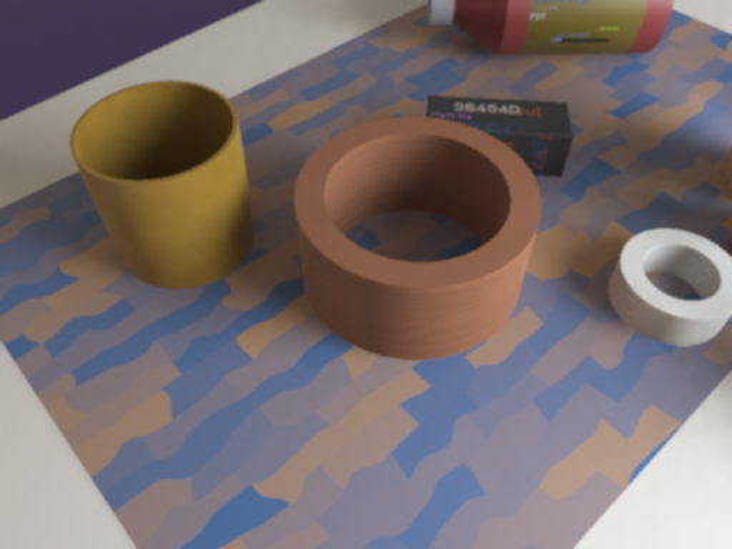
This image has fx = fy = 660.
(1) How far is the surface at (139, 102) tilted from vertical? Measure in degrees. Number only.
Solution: 0
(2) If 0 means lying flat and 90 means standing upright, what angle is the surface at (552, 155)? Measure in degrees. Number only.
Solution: 90
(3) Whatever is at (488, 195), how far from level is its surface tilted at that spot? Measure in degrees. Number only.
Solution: 90
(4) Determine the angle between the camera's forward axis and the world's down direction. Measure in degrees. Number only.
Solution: 40
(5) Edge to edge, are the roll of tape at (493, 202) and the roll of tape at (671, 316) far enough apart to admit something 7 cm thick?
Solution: no
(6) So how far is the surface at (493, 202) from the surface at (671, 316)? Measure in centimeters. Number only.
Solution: 9
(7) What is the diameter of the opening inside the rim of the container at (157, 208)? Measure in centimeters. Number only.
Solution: 6
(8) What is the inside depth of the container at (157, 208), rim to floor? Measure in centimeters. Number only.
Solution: 6
